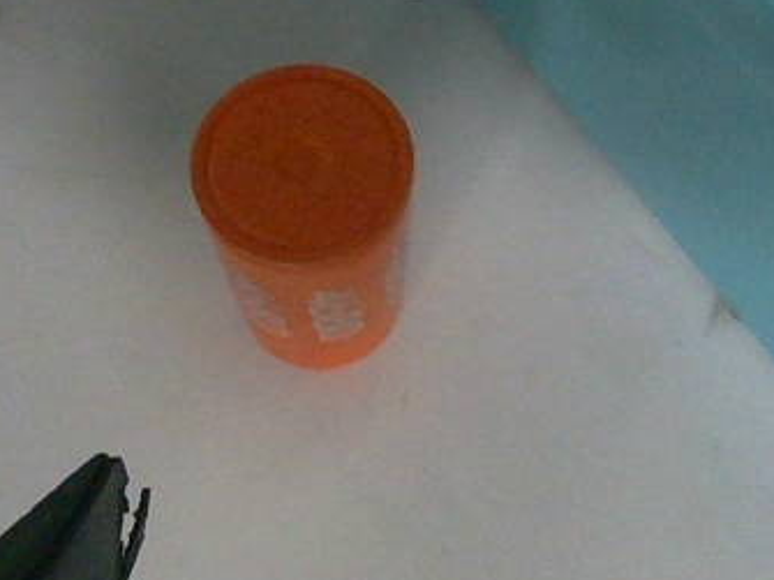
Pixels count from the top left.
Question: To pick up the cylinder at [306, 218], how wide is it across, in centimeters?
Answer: The cylinder at [306, 218]: about 4.0 cm.

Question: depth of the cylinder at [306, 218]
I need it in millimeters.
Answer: The camera is 182 mm from the cylinder at [306, 218].

